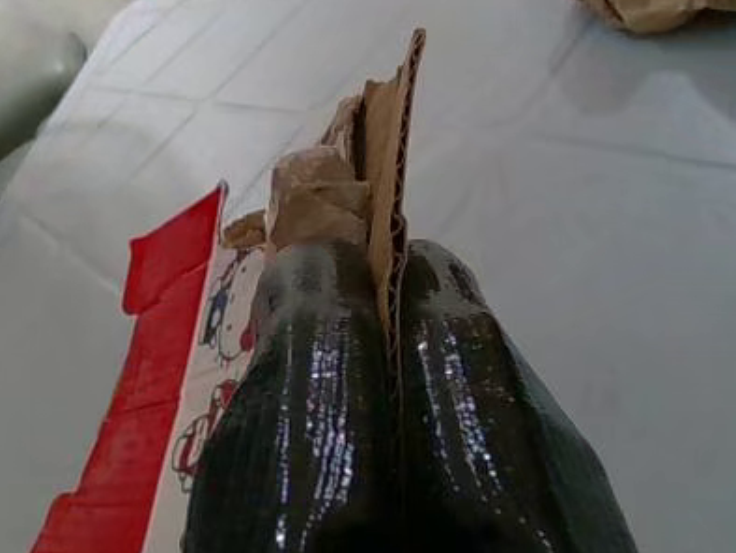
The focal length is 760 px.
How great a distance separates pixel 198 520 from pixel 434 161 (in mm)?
176

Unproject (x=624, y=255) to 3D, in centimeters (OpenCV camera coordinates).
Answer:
(5.4, -0.5, 16.6)

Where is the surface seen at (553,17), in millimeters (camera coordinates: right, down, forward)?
(64, -89, 259)

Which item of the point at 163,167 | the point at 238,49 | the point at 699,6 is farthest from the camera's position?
the point at 238,49

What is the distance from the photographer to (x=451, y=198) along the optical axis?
0.688ft

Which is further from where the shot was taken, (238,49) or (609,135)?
(238,49)

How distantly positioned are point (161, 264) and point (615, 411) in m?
0.154

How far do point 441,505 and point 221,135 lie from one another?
0.292m

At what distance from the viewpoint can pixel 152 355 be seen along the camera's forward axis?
0.688 ft

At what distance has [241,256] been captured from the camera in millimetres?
194

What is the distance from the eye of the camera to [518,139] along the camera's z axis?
0.712 feet

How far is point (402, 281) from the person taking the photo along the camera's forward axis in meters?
0.080

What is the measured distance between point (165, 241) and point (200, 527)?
200 mm

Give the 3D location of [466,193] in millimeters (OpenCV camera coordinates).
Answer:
(26, -23, 209)

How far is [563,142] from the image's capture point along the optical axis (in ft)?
0.674

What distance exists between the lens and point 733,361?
0.449ft

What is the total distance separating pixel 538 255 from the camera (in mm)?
178

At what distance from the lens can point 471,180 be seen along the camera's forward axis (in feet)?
0.697

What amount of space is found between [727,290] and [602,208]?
40 mm

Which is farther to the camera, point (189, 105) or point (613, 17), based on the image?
point (189, 105)

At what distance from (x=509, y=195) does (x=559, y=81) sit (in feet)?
0.172

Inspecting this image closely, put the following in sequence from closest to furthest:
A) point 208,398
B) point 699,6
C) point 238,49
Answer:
point 208,398, point 699,6, point 238,49

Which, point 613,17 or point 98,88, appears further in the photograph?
point 98,88
